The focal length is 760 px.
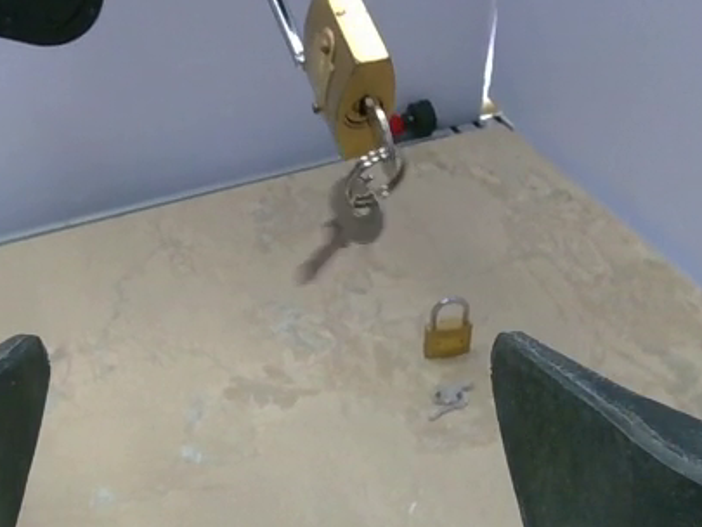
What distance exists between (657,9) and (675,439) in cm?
65.2

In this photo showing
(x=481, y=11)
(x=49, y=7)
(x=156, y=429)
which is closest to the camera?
(x=49, y=7)

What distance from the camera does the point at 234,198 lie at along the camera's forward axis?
795mm

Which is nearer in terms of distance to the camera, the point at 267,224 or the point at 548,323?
the point at 548,323

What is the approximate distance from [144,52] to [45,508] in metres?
0.458

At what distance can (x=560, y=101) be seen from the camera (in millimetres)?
818

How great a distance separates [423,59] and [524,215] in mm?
244

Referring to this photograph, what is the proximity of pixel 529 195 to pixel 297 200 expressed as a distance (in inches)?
9.38

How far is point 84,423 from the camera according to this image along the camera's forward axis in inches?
22.15

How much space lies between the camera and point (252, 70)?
0.810m

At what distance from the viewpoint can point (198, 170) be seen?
2.804 feet

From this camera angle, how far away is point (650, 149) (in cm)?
71.2

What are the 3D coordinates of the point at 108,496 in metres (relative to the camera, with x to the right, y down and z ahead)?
(-0.171, 0.164, 0.513)

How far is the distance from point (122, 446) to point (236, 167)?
41.2 centimetres

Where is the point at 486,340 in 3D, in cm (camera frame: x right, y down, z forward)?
(10.8, 6.3, 62.9)

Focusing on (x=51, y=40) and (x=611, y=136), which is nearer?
(x=51, y=40)

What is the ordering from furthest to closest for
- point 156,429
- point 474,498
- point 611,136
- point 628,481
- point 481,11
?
point 481,11, point 611,136, point 156,429, point 474,498, point 628,481

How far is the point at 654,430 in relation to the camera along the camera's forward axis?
0.097 m

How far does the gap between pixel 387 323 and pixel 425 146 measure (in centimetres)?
29.7

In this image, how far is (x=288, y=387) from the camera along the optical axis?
592 millimetres

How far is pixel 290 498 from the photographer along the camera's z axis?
0.514 m

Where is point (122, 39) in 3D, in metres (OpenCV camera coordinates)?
(-0.229, -0.224, 0.732)

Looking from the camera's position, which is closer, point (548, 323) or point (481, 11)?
point (548, 323)
